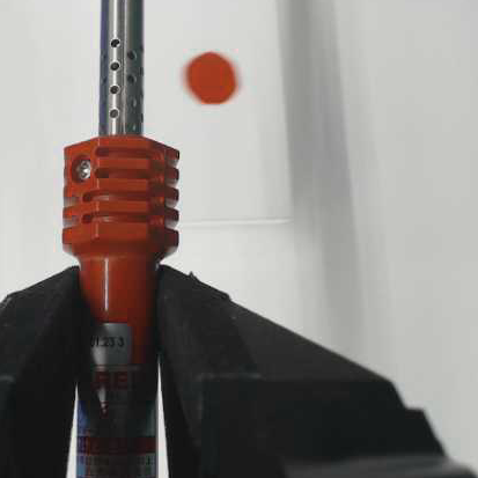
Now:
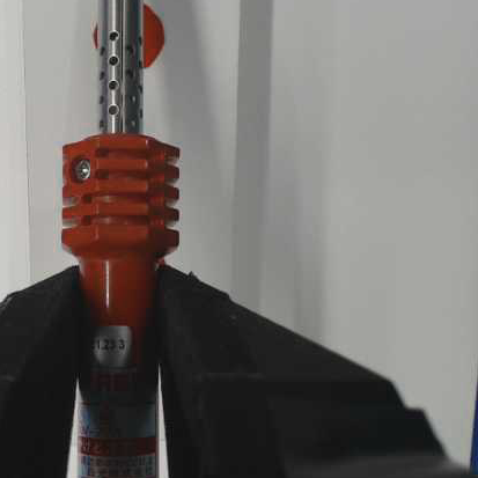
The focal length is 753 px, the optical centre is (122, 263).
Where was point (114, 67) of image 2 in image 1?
moved
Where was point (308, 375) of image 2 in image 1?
on the gripper
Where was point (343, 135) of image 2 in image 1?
[365, 3]
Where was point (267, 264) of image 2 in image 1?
[315, 103]
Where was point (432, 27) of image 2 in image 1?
out of view
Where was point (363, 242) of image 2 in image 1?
[391, 86]
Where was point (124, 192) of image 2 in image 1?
moved
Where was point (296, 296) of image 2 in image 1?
[341, 130]
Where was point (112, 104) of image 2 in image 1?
moved
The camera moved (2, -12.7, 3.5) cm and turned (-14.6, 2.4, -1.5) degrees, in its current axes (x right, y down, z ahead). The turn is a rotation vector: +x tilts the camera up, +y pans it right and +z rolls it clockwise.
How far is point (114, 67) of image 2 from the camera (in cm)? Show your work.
Match in image 1: it moved, so can't triangulate
Estimated depth ~ 15.6 cm
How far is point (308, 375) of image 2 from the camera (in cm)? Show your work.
Match in image 1: it moves with the camera, so can't triangulate
Estimated depth ~ 8.2 cm
